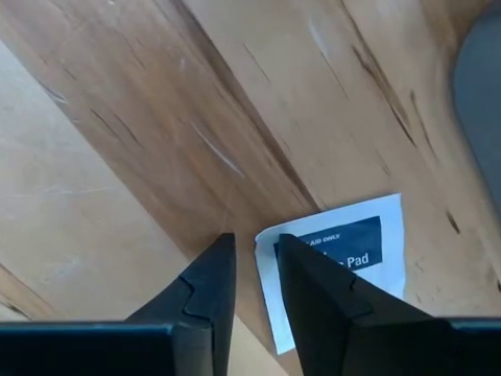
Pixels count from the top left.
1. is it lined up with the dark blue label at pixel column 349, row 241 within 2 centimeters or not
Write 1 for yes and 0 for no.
0
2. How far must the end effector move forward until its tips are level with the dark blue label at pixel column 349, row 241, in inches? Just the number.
0.2
